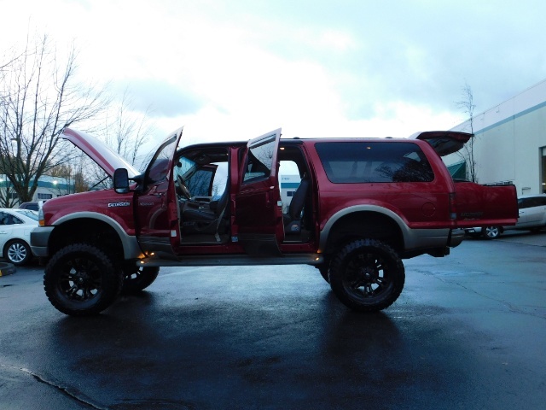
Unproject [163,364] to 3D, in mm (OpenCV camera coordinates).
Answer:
(-956, 1388, 4180)

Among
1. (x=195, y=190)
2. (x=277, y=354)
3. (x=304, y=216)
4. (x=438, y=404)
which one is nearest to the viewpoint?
(x=438, y=404)

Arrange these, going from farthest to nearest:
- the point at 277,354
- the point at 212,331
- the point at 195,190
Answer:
the point at 195,190 > the point at 212,331 > the point at 277,354

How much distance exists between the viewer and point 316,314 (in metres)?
5.87

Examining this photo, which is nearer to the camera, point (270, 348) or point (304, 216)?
point (270, 348)

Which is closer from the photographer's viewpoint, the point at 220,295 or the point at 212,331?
the point at 212,331

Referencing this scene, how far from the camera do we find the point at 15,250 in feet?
40.3

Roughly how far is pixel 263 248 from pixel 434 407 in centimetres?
286

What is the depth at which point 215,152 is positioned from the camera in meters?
6.72

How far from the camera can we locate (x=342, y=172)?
606 cm

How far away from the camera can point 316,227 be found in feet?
19.4

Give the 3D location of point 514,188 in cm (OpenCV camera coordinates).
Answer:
(308, -21, 613)

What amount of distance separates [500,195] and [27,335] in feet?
18.9

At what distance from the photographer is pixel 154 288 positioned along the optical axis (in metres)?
7.87

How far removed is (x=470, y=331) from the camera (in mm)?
4949

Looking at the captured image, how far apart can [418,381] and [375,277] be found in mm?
2195

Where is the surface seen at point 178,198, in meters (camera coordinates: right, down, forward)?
(-1.28, -0.09, 6.50)

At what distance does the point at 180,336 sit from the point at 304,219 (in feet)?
7.55

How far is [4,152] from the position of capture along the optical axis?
711 inches

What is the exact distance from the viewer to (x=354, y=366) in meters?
4.06

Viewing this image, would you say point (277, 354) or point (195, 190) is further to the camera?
point (195, 190)

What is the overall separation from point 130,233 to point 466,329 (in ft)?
13.2

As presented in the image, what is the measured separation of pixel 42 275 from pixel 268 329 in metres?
6.94
